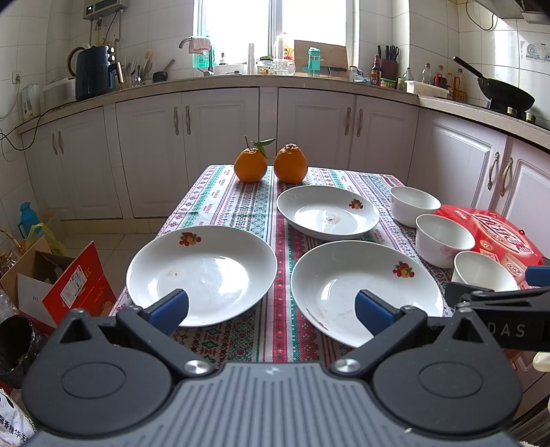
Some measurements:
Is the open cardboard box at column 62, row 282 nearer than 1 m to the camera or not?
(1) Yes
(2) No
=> 1
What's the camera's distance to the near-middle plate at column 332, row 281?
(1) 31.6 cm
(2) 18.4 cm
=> 1
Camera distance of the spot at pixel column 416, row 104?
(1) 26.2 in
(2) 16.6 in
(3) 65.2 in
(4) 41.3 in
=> 4
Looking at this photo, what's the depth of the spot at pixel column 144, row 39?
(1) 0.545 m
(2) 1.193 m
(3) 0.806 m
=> 2
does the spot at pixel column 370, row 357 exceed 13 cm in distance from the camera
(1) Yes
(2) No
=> 2
